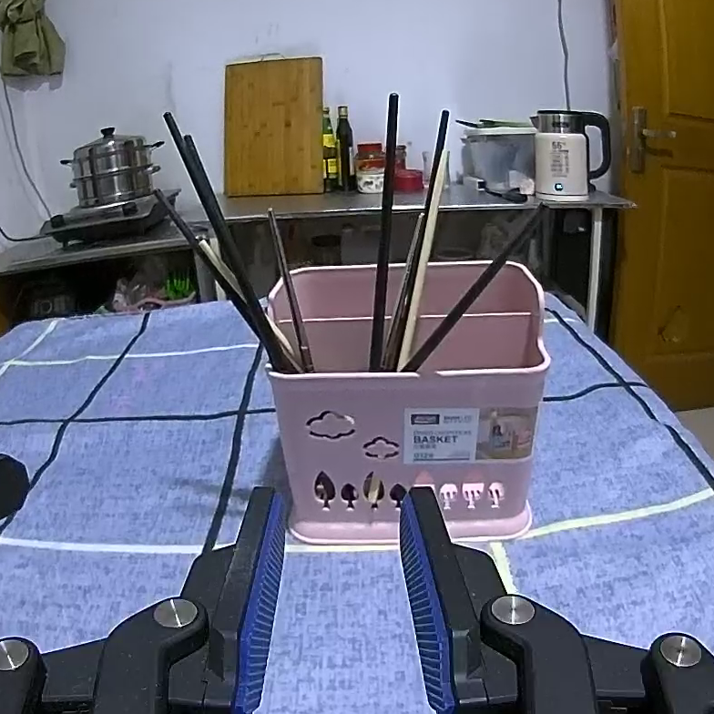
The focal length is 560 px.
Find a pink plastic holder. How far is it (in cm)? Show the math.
Location: (455, 426)
Edges: (276, 407), (541, 399)
Apparent size = √((541 − 276)² + (407 − 399)²) = 265 px
Physical size ≈ 13.6 cm
Depth = focal length × physical size / apparent size = 560 × 13.6 / 265 = 28.7 cm
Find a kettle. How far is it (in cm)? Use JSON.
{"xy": [561, 142], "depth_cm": 123.3}
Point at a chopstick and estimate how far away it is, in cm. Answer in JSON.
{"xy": [450, 319], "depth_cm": 29.7}
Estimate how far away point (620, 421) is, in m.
0.394
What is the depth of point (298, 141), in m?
1.601
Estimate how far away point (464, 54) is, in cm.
154.4
